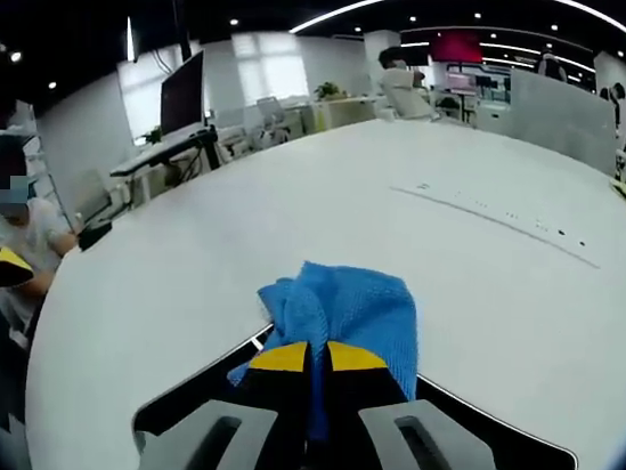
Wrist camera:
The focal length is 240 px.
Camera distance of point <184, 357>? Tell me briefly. Approximately 13.6 cm.
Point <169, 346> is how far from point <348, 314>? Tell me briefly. The distance is about 13.8 cm.
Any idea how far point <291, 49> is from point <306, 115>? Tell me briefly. That's roughly 194.8 cm.
